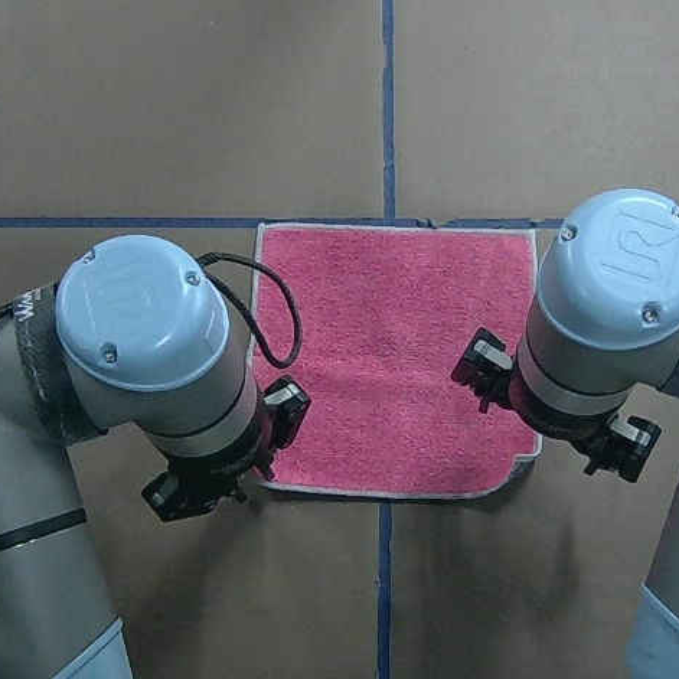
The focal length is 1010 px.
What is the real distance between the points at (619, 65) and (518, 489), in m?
0.427
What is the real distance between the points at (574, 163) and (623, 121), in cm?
6.5
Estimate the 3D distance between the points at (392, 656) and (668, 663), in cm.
32.3
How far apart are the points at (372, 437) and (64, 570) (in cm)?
34.9
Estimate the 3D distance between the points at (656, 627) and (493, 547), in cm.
30.8
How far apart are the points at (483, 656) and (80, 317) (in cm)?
43.4
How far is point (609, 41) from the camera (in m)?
0.973
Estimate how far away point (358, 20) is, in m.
0.976
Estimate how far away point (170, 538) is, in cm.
79.6
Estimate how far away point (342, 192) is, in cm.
90.5
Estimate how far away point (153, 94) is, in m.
0.939
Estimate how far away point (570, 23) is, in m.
0.978
